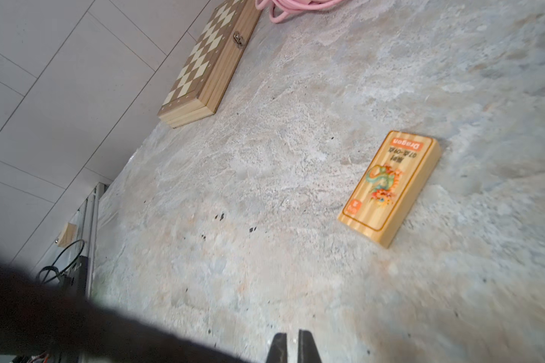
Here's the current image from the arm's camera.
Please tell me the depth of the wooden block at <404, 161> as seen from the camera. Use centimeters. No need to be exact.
14 cm.
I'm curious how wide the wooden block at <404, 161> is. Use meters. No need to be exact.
0.03 m.
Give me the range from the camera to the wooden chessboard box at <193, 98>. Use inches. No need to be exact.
13 in.
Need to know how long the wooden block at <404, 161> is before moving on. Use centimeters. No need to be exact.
6 cm.
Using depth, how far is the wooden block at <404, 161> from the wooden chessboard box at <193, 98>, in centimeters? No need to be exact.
30 cm.
